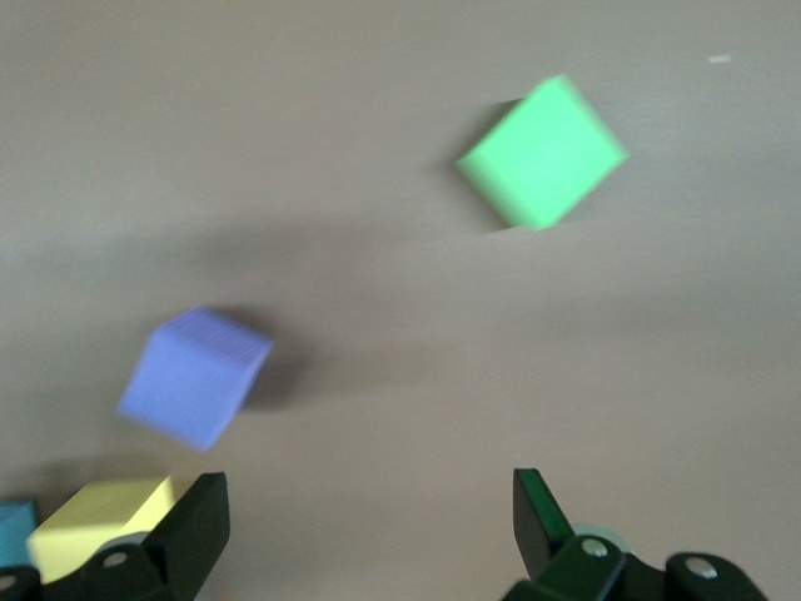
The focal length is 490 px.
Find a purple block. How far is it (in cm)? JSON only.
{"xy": [202, 359], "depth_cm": 29.2}
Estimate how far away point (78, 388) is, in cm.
35.6
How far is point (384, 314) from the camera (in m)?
0.351
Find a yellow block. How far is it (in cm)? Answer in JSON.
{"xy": [107, 510], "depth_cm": 33.3}
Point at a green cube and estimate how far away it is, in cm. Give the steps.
Position in the image: (552, 149)
Endpoints: (506, 116), (581, 198)
Size in pixels = sqrt((581 - 506)^2 + (198 - 116)^2) = 111 px
Real size: about 6.4 cm
Depth = focal length * real size / size in pixels = 490 * 6.4 / 111 = 28.3 cm
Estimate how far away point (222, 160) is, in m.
0.329
